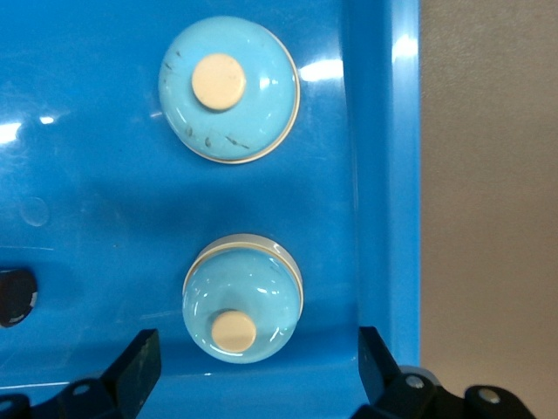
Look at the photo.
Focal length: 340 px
Taking depth into account, the surface at 440,342 and the surface at 366,259 are 7.8 cm apart.
The distance of the surface at 514,305 from the surface at 450,38 is about 15.1 cm.
The depth of the surface at 366,259 is 17.4 cm.
Between the surface at 440,342 and the surface at 450,38, the one that lies farther from the camera is the surface at 440,342.
The surface at 508,70 appears at a camera distance of 16.6 cm.
Of the surface at 514,305 and the surface at 448,17, the more distant from the viewpoint is the surface at 514,305.
